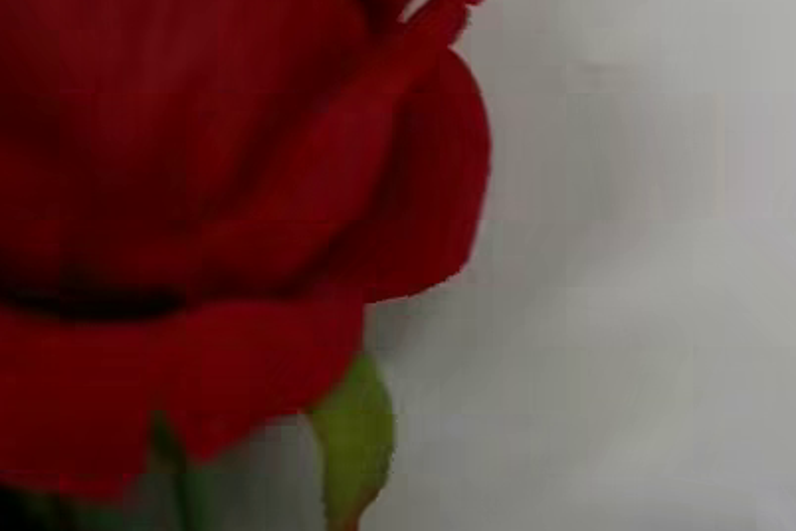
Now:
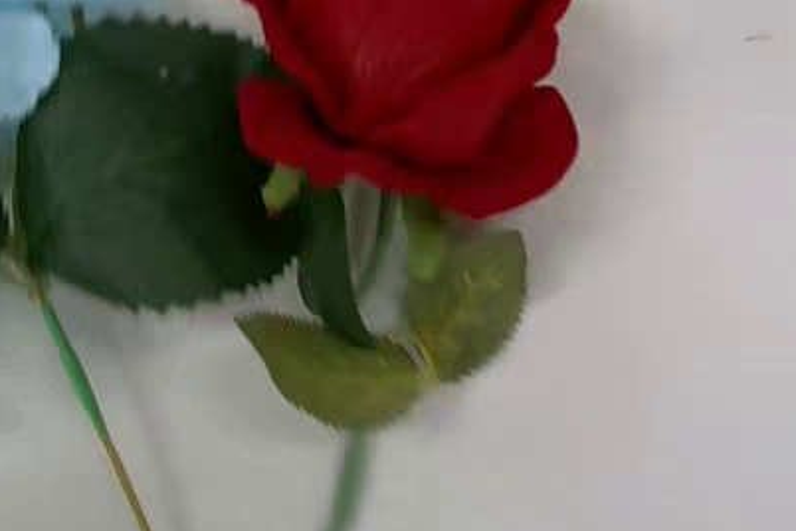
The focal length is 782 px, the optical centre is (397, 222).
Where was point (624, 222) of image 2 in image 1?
[670, 380]
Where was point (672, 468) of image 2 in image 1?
out of view
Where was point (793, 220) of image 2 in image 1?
out of view
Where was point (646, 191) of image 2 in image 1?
[690, 306]
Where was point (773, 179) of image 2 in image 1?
out of view
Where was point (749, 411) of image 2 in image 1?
out of view
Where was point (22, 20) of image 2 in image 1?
out of view
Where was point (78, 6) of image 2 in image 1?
out of view
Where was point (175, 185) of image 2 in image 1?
out of view
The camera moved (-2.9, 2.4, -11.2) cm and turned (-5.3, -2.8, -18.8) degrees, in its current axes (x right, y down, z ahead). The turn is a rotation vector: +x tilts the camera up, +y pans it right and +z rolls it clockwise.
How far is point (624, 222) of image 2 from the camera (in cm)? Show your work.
Same point in image 1: (670, 380)
Lens distortion: small
Without the rotation = (670, 380) rotated by (5.3, 2.8, 18.8) degrees = (653, 394)
Disparity in y = 394 − 222 = 172 px
Pixels from centre = 394 − 222 = 172 px
Depth = (focal length × move down − pixels from centre × move ahead) ÷ disparity = (782 × 2.4 − 172 × (-11.2)) ÷ 172 = (1876.8 − (-1926.4)) ÷ 172 = 3803.2 ÷ 172 = 22.1 cm
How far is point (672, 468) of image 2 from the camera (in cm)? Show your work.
Same point in image 1: out of view, so can't triangulate
Depth ≈ 21.9 cm
